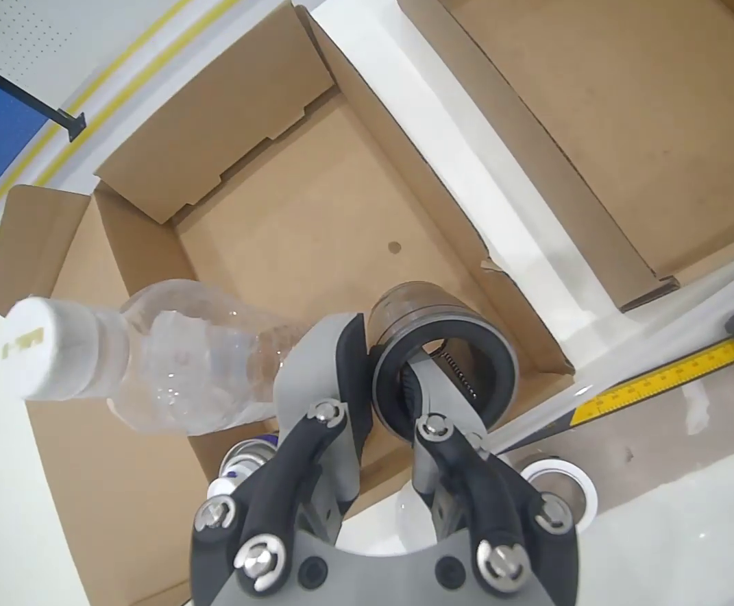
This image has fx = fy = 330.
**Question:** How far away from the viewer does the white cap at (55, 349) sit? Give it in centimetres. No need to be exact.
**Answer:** 9

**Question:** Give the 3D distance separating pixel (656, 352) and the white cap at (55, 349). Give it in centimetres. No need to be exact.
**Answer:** 20

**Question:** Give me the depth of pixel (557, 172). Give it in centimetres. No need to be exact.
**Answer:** 19

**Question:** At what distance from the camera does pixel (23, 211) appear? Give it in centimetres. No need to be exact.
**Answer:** 27

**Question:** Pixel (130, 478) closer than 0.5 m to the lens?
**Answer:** yes

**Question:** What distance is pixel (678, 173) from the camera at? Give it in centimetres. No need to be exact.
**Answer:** 21

